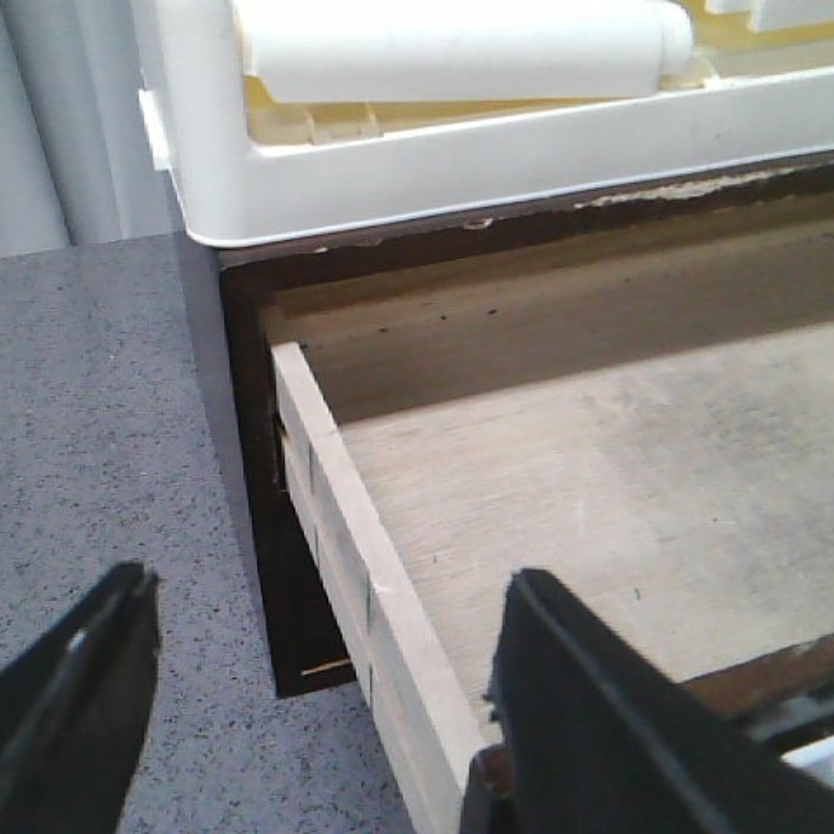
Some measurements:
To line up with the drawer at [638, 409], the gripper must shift right.
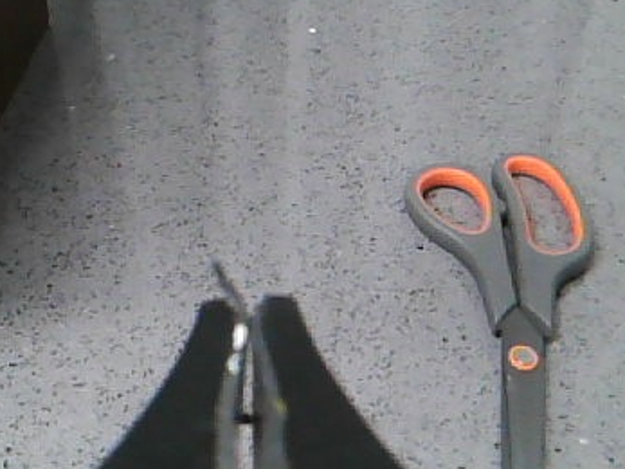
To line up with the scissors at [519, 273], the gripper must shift right.
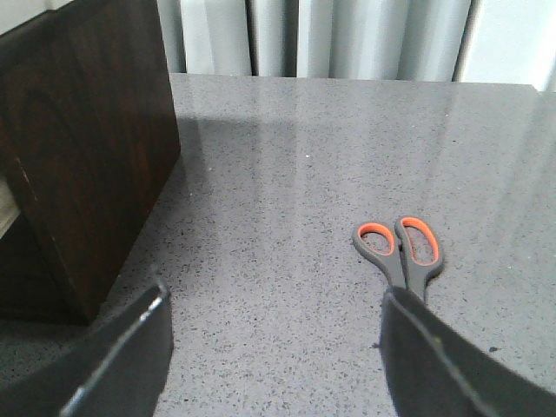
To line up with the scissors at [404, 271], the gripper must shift right.
